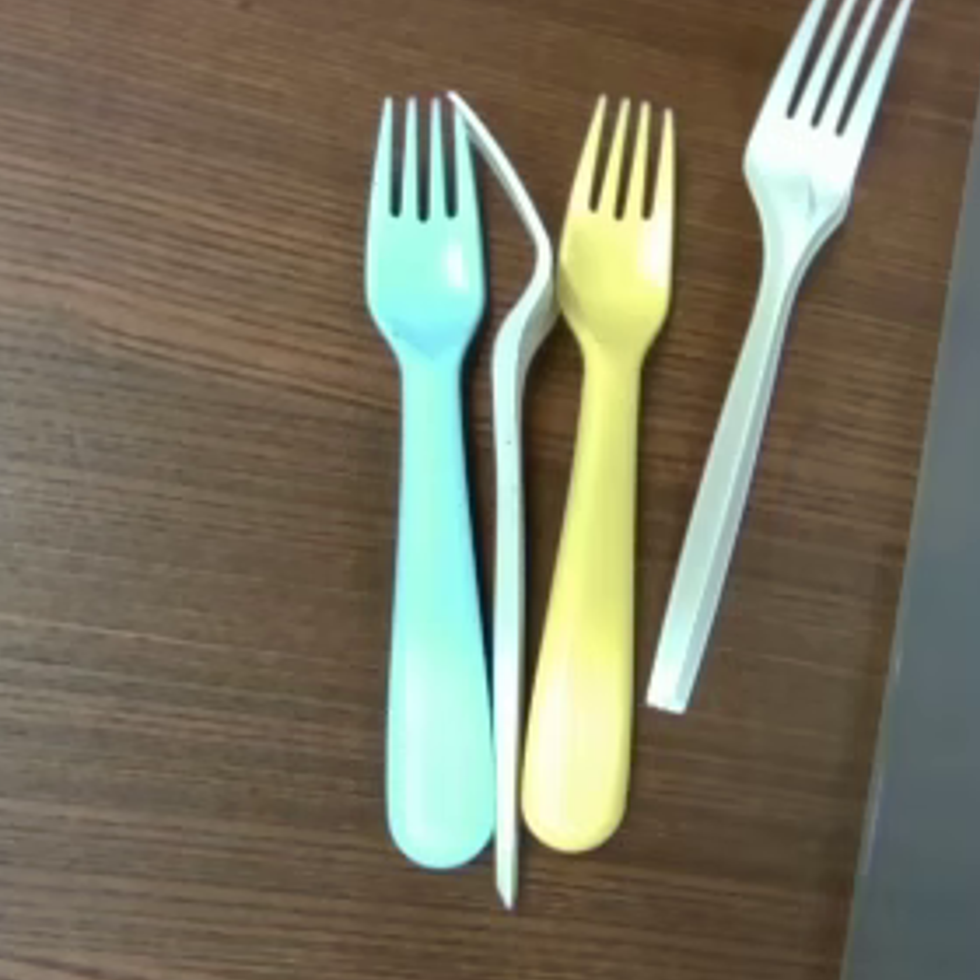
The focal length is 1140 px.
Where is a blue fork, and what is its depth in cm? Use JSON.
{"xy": [428, 250], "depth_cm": 24.0}
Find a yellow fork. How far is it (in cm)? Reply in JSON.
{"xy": [614, 253], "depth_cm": 24.9}
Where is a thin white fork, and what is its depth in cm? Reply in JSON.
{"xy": [810, 134], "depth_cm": 26.0}
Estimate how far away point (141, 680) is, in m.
0.23
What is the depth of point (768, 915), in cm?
24.2
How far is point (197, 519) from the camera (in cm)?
23.3
